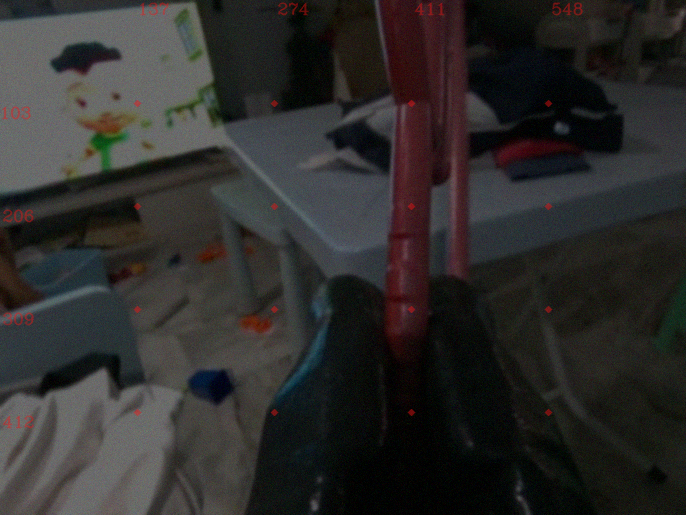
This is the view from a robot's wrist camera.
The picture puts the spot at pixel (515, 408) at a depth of 6.0 cm.
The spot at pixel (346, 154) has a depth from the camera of 58.0 cm.
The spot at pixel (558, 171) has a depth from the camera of 47.1 cm.
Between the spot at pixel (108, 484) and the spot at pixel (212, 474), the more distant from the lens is the spot at pixel (212, 474).
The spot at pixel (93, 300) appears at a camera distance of 62.0 cm.
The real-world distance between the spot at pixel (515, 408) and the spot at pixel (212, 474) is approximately 121.3 cm.
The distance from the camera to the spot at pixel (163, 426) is 40.9 cm.
